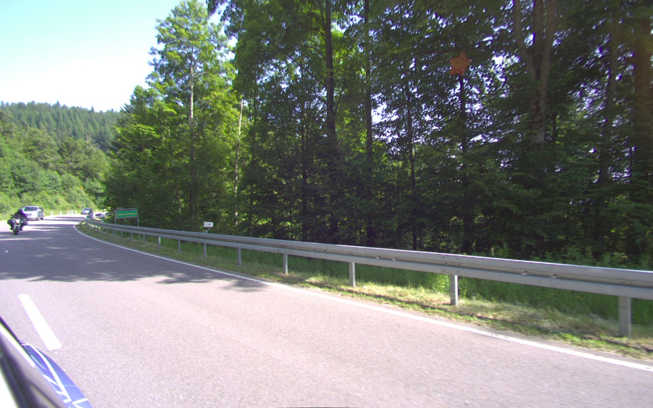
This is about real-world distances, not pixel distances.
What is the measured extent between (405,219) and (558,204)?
11.9ft

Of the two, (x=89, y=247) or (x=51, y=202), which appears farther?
(x=51, y=202)

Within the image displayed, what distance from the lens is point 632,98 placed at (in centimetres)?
848

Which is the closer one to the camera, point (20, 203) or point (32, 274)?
point (32, 274)

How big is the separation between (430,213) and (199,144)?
90.9 feet

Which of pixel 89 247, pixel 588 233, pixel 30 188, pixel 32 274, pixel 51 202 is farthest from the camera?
pixel 51 202

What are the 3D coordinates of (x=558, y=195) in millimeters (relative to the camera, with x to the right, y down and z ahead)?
(6426, -200, 9190)

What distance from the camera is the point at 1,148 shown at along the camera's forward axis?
7437 cm

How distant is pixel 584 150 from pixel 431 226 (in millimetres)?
4210

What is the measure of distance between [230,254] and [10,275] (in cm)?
666

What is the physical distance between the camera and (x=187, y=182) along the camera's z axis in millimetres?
30977

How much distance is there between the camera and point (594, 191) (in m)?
9.73

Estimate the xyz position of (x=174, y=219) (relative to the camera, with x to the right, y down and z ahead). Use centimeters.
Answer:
(-1228, 135, 2845)

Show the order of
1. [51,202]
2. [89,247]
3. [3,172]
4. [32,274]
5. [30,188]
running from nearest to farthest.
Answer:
1. [32,274]
2. [89,247]
3. [3,172]
4. [30,188]
5. [51,202]

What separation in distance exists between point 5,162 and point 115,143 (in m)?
48.3

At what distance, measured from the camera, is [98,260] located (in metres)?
10.3

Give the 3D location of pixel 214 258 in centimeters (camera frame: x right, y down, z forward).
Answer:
(-365, 184, 1162)

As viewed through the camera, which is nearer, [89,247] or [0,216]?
[89,247]

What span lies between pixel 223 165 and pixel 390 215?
27811mm

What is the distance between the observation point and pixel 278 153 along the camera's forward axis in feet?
51.7

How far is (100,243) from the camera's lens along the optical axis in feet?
54.2

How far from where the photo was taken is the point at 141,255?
1180 centimetres

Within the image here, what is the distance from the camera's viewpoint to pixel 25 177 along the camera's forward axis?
71054 mm
